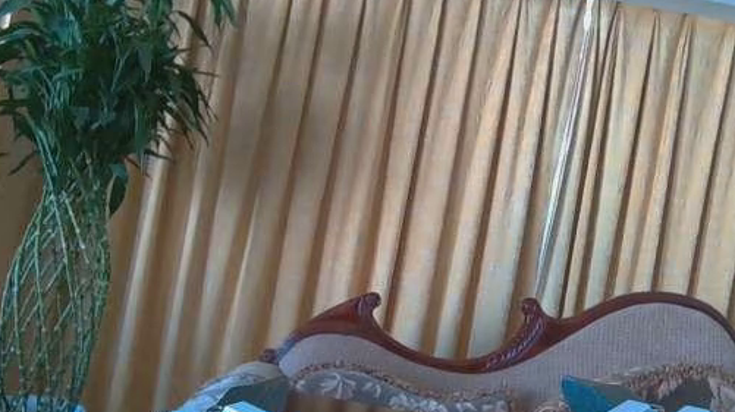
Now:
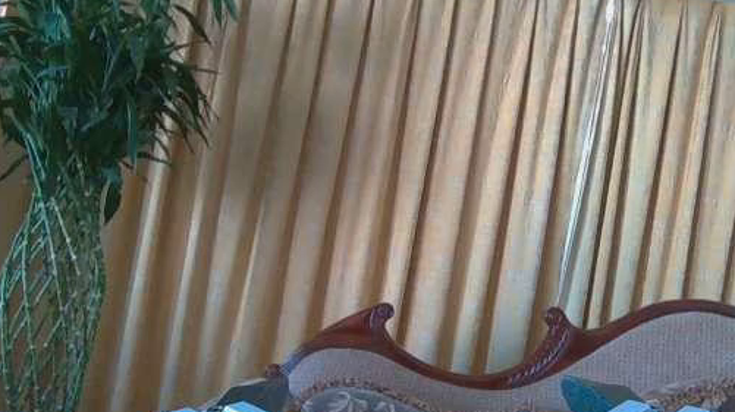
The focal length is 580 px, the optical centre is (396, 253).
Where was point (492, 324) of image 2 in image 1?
[473, 313]
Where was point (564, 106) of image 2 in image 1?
[543, 109]
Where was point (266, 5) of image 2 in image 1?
[262, 10]
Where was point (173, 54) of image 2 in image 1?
[177, 58]
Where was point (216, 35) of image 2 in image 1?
[215, 39]
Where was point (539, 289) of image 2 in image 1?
[517, 281]
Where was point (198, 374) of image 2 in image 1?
[195, 359]
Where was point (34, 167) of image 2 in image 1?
[45, 163]
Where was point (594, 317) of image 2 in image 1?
[569, 308]
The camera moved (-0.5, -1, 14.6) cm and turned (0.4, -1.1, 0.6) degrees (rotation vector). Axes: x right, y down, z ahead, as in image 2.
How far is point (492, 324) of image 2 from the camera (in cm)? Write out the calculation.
Same point in image 1: (473, 313)
Lens distortion: small
Corrected for the turn = (473, 313) rotated by (-0.4, 1.1, -0.6) degrees = (485, 316)
Parallax in y = 316 - 324 = -8 px, too small to triangulate
Estimated depth: about 244.5 cm
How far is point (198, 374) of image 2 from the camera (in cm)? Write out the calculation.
Same point in image 1: (195, 359)
Lens distortion: small
Corrected for the turn = (195, 359) rotated by (-0.4, 1.1, -0.6) degrees = (208, 365)
Parallax in x = 208 - 198 = 10 px
Pixels from centre = 208 - 396 = -188 px
Depth = (focal length * move right - pixels from centre * move ahead) / parallax = (580 * (-0.5) - (-188) * 14.6) / 10 = (-290 - (-2744.8)) / 10 = 2454.8 / 10 = 245.5 cm
